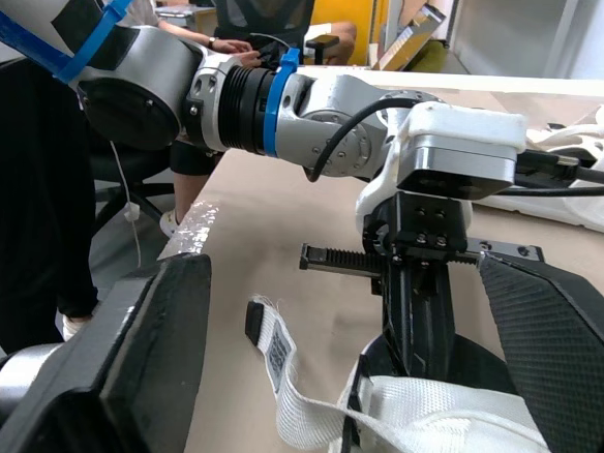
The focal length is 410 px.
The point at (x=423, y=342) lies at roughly 7.5 in from the camera.
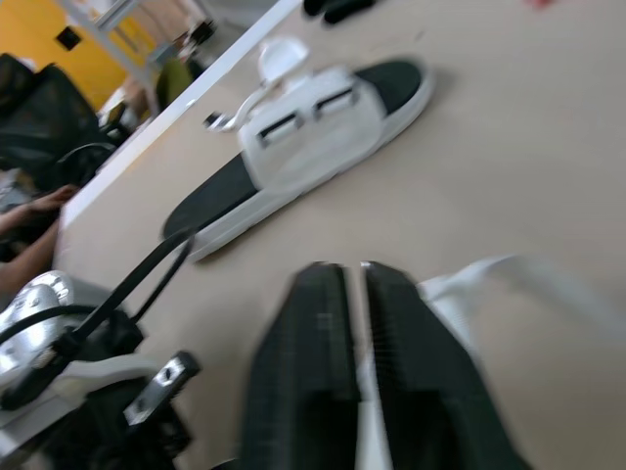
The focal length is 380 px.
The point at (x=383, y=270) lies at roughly 3.4 in from the camera.
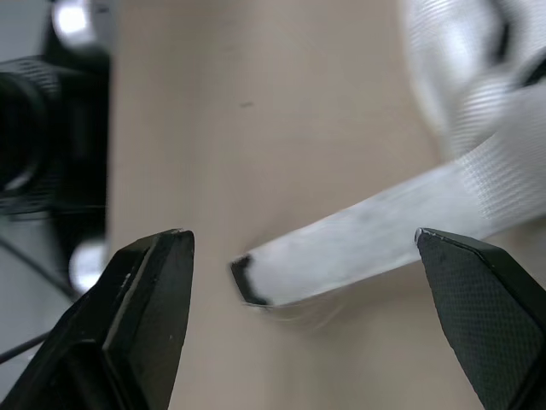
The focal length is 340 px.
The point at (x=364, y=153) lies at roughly 5.7 in from the camera.
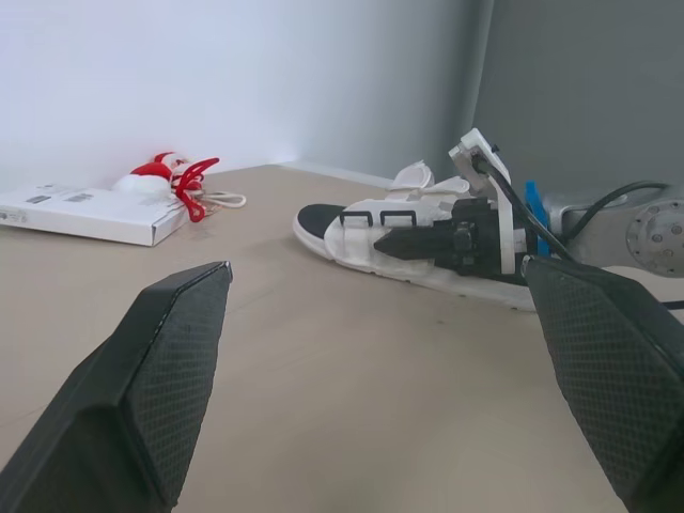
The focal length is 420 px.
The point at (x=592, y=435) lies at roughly 2.9 in from the camera.
